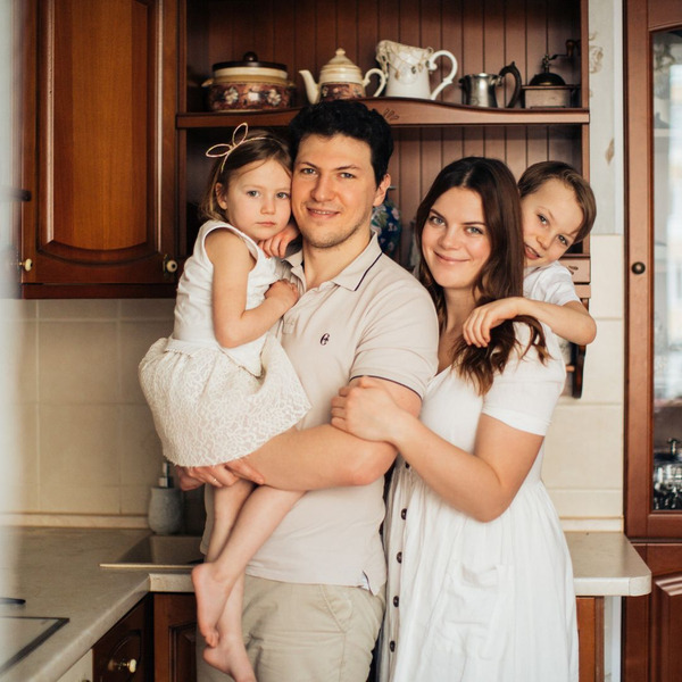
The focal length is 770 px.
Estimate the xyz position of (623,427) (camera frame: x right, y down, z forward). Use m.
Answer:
(0.79, 0.24, 2.16)

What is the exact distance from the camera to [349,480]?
53.1 inches

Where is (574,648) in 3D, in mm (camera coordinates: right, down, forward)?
(470, 619, 1550)

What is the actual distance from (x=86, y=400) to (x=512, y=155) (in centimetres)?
143

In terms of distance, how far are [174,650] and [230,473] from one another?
0.61 metres

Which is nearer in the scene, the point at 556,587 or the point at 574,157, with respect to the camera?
the point at 556,587

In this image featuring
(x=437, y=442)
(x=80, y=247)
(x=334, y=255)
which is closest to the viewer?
(x=437, y=442)

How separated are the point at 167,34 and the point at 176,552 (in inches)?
53.8

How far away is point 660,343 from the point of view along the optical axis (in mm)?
2109

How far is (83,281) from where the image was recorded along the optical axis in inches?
74.1

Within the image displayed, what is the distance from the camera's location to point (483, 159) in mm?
1560

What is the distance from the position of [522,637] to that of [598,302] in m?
1.02

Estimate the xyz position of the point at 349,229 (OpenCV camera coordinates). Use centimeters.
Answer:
(2, -23, 156)

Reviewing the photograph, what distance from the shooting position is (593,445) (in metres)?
2.18

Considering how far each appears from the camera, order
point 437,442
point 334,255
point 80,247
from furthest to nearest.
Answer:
point 80,247
point 334,255
point 437,442

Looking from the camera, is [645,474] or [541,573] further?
[645,474]

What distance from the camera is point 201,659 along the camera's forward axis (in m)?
1.56

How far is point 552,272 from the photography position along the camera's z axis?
175 centimetres

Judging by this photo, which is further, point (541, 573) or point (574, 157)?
point (574, 157)

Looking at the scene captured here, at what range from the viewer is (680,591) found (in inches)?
81.7

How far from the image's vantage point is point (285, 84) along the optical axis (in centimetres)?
195

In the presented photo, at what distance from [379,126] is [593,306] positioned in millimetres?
885

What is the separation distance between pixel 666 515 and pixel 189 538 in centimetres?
132
